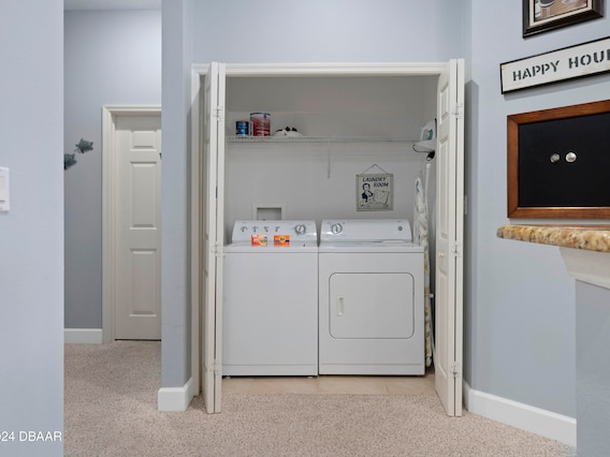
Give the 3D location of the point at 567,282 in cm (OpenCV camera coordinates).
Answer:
(124, 26, 214)

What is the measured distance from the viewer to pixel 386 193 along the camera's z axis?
12.4ft

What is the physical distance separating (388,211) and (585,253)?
9.56 ft

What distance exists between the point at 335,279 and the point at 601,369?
2315mm

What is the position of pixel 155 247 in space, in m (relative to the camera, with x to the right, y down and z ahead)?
(-1.27, 0.16, 3.97)

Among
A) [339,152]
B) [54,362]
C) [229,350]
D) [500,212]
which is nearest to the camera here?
[54,362]

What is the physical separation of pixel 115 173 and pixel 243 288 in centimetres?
168

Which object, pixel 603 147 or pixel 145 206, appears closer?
pixel 603 147

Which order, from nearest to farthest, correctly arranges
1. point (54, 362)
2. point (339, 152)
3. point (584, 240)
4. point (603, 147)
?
point (584, 240), point (54, 362), point (603, 147), point (339, 152)

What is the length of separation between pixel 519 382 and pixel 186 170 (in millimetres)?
2116

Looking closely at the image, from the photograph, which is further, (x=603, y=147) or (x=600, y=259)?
(x=603, y=147)

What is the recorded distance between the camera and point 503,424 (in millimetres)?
2370

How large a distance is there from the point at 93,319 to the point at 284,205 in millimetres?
1839

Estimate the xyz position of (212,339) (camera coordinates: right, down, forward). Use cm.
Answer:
(-51, 61, 255)

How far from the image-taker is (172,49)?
262 centimetres

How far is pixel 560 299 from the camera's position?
217 cm

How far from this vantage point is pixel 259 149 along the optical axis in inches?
149

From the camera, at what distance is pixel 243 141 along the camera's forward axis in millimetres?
3715

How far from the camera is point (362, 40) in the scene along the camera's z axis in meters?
2.77

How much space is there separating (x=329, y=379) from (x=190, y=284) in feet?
3.77

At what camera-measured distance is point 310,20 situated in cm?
279

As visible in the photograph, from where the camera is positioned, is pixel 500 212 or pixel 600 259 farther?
pixel 500 212

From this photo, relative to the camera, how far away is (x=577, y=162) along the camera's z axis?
2.07 metres
